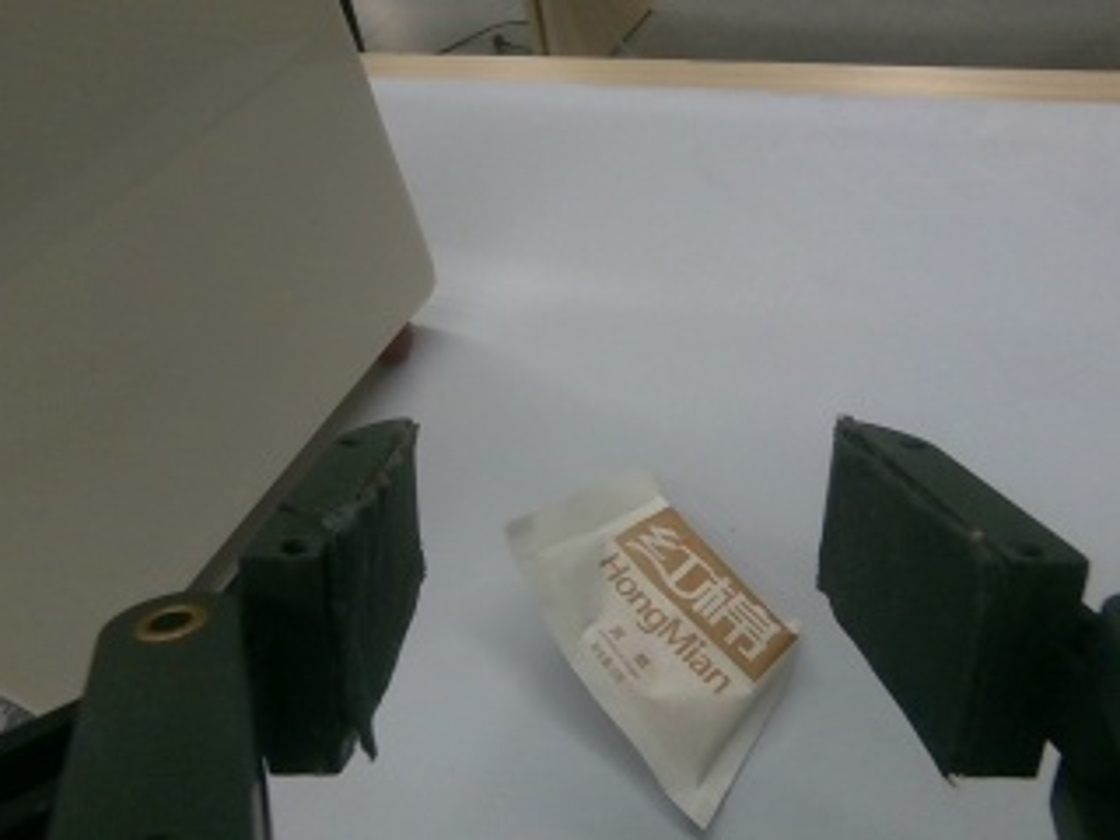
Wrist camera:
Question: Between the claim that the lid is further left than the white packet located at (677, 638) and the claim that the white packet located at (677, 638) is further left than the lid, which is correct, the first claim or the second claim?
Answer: the first claim

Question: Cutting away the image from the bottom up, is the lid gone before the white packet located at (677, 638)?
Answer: no

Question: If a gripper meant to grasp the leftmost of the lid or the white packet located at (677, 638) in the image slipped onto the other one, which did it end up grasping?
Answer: the white packet

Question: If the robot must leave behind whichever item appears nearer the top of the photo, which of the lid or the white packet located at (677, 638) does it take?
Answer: the white packet

